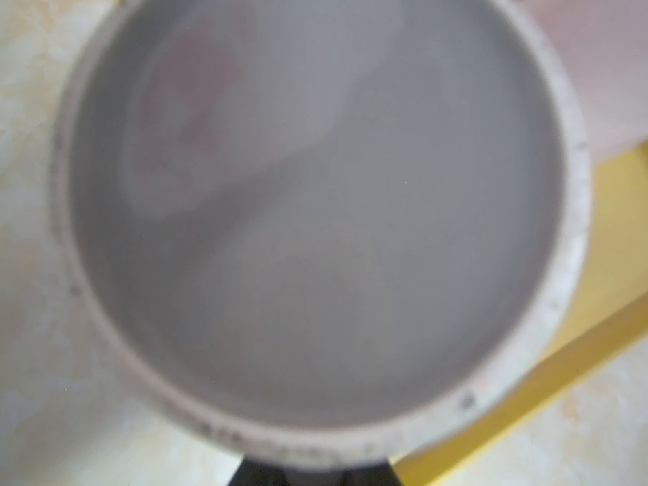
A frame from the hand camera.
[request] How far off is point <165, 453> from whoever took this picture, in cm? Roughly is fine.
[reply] 14 cm
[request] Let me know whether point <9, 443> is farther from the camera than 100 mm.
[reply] Yep
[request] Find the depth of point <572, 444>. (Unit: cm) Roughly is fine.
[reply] 16 cm
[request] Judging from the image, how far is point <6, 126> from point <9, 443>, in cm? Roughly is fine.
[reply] 16 cm
